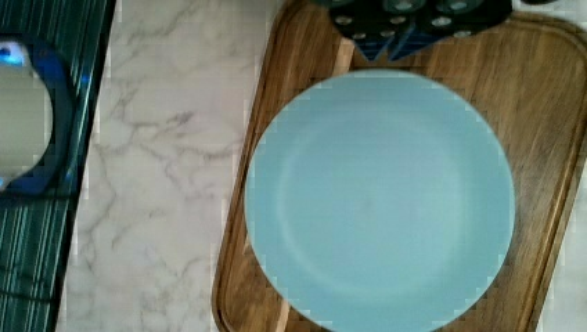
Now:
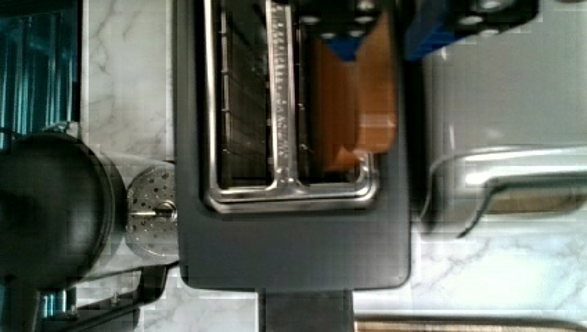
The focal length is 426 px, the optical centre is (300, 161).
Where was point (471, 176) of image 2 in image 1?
out of view
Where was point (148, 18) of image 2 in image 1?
out of view
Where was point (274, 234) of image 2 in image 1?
out of view
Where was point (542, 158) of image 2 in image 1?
out of view
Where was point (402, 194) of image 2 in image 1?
out of view
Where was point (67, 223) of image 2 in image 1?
out of view
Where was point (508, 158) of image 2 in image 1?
out of view
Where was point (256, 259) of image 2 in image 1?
out of view
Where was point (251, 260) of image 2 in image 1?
out of view
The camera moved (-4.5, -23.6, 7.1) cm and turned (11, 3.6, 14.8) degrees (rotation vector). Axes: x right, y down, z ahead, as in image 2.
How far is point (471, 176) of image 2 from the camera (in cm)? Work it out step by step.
Match in image 1: out of view, so can't triangulate
Depth ≈ 19.3 cm
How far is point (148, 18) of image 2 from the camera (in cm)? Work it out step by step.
Match in image 1: out of view, so can't triangulate
Depth ≈ 47.8 cm
